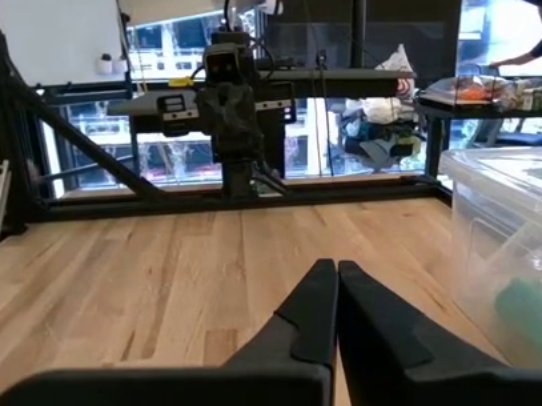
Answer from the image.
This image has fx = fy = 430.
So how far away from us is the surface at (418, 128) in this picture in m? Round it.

Roughly 2.9 m

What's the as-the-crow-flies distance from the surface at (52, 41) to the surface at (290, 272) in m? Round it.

Roughly 2.9 m

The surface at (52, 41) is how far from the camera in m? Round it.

Roughly 2.8 m

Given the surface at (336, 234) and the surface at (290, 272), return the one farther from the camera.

The surface at (336, 234)

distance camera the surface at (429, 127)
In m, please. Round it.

Roughly 2.6 m

